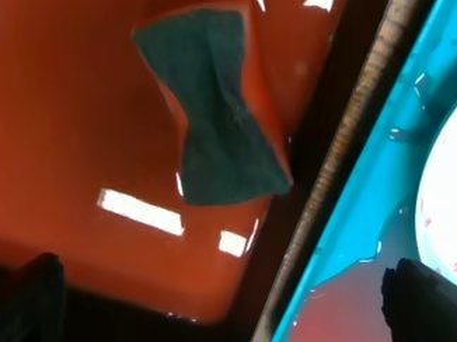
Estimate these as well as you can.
> From the camera's view, to reach the grey-green sponge seen at (213, 117), which way must the dark red tray seen at (58, 4) travel horizontally?
right
> Is 6.7 centimeters of forward travel too little to carry the fingertips to the point where they line up with the grey-green sponge seen at (213, 117)? Reply YES or NO.
YES
> For reaching the grey-green sponge seen at (213, 117), does the dark red tray seen at (58, 4) go up or down in the picture?
down
